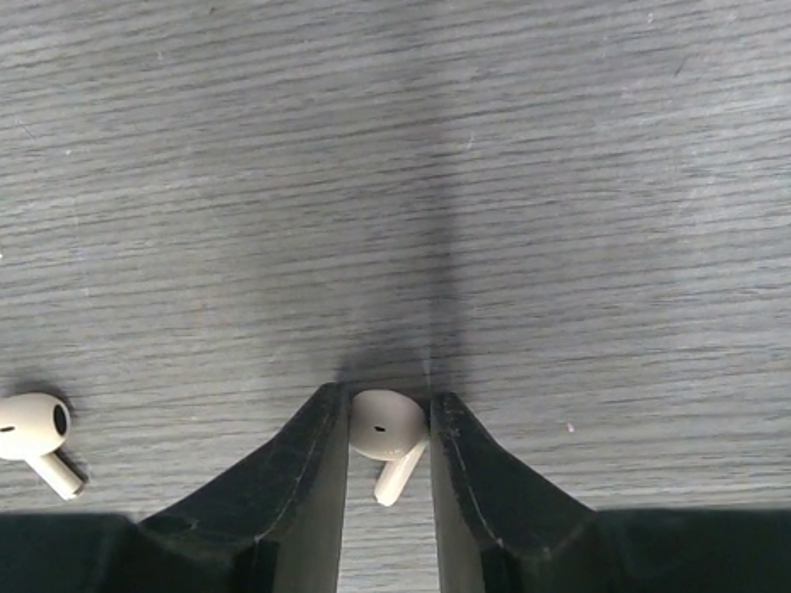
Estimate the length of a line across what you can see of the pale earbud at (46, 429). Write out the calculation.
True size: about 1.6 cm
Edges: (27, 461), (64, 402)
Size in the image = sqrt((64 - 27)^2 + (461 - 402)^2) = 70 px
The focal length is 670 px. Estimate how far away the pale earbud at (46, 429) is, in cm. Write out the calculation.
Depth = focal length * true size / size in the image = 670 * 1.6 / 70 = 15.3 cm
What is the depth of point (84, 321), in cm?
15.0
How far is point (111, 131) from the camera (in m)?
0.131
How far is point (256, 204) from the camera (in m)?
0.135
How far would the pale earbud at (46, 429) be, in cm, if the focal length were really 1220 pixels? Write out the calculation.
Depth = focal length * true size / size in the image = 1220 * 1.6 / 70 = 27.9 cm
